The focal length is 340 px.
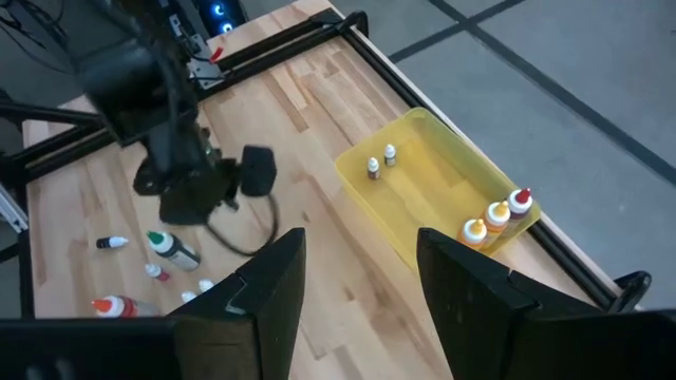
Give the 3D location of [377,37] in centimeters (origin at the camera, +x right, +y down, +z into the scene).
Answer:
(25.0, -90.2, 206.7)

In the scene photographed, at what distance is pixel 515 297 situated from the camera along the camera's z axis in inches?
2.61

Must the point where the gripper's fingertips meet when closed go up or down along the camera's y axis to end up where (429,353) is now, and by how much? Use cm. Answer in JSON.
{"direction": "down", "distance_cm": 20.0}

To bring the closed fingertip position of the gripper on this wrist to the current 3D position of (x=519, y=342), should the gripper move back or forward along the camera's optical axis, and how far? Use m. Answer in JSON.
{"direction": "back", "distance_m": 0.046}

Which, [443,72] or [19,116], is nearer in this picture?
[19,116]

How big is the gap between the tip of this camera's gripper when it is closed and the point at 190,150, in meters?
0.260

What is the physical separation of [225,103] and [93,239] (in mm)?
352

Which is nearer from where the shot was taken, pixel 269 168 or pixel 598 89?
pixel 269 168

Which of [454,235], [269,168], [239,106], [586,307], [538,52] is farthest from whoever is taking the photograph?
[538,52]

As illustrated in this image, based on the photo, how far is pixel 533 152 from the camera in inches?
60.90

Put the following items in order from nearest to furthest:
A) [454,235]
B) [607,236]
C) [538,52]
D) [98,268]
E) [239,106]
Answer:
[454,235] < [98,268] < [239,106] < [607,236] < [538,52]

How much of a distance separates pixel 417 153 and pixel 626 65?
1.836 metres

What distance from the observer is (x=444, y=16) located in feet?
6.885

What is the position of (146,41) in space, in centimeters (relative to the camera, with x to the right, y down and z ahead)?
(-16.6, -12.7, 29.9)

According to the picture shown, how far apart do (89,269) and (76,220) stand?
112 millimetres

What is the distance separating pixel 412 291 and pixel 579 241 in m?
1.179

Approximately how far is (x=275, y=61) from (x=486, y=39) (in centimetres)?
165.1

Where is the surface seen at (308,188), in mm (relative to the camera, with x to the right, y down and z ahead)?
(-47, 2, 598)

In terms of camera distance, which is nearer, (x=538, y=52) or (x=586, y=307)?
(x=586, y=307)

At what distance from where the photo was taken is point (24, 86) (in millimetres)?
1794

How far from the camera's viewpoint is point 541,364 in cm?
5.7

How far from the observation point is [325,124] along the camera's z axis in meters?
0.665

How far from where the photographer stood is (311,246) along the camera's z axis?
1.785 feet

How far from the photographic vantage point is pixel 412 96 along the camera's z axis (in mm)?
661

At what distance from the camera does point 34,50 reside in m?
1.571

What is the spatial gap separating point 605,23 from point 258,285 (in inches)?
100.47

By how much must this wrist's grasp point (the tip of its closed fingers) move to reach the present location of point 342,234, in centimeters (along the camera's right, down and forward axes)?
(0.0, 5.7, 43.9)
